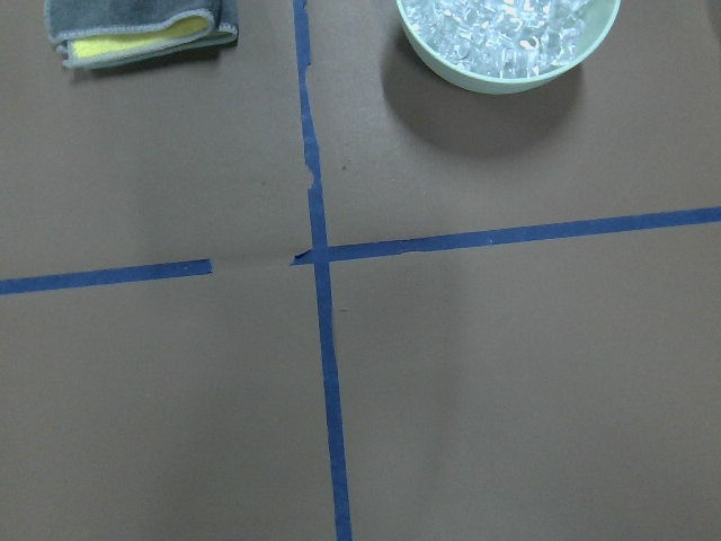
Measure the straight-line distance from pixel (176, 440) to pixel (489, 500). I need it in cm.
approximately 20.0 centimeters
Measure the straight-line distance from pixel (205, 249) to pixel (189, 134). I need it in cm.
approximately 8.0 centimeters
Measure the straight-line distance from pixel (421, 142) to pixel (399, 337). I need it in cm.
approximately 13.1 centimeters
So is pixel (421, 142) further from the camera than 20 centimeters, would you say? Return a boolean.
true
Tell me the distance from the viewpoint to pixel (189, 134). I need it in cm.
approximately 35.1 centimeters
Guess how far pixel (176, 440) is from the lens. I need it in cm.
approximately 32.9 centimeters
